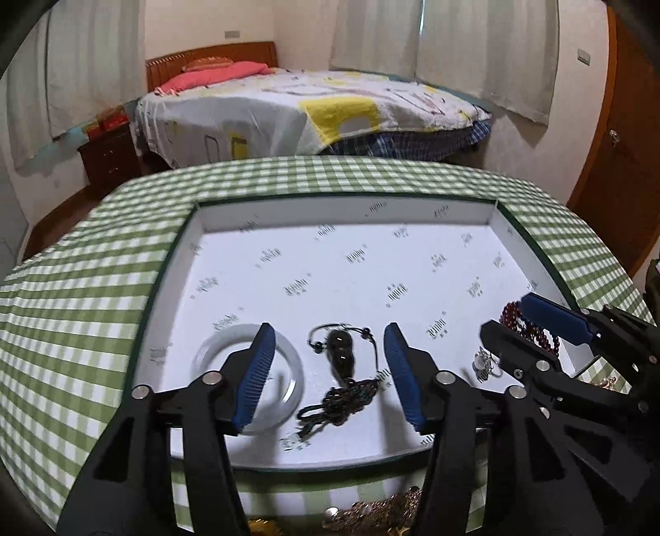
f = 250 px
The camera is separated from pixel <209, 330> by 15.9 cm.
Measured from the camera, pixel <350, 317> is 17.3 cm away.
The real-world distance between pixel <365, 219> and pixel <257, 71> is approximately 208.5 cm.
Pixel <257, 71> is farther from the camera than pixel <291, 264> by 133.4 cm.
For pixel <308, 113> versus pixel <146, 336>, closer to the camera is pixel <146, 336>.
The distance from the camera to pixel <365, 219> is 24.6 cm.
